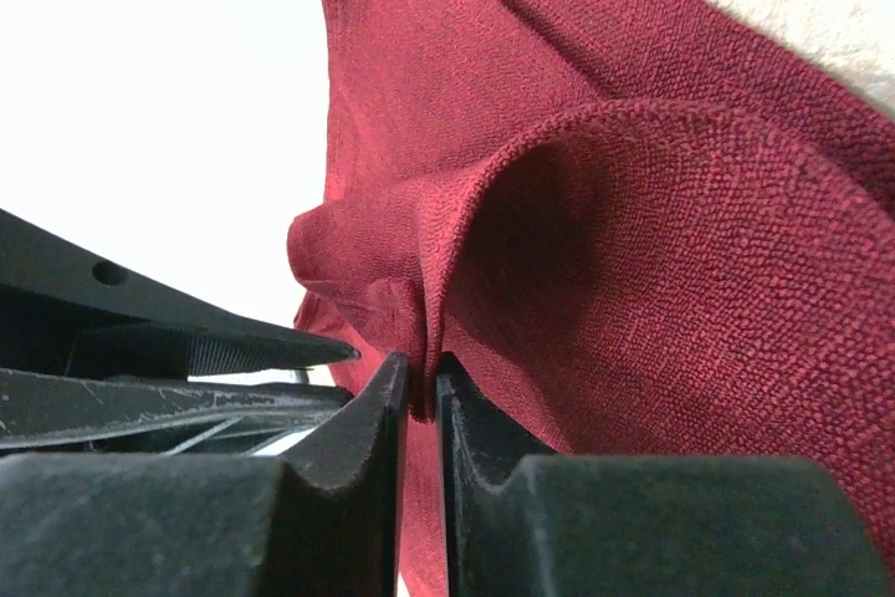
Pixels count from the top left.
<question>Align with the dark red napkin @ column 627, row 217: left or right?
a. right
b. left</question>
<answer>a</answer>
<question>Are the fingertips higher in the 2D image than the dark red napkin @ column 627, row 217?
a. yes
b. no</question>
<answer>b</answer>
